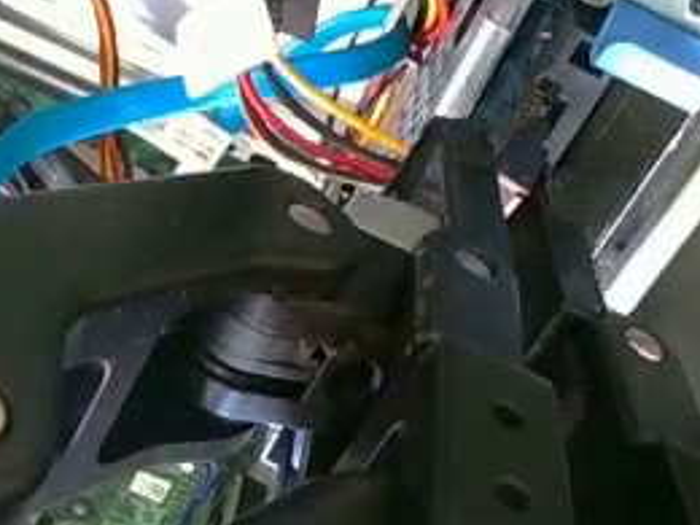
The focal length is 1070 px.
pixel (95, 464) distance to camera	100 millimetres
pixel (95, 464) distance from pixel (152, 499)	314 millimetres
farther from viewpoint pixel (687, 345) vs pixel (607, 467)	pixel (687, 345)
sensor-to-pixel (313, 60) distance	206 millimetres
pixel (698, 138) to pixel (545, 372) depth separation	27 millimetres
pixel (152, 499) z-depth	402 millimetres
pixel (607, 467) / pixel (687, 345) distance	179 millimetres
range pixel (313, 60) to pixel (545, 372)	96 millimetres
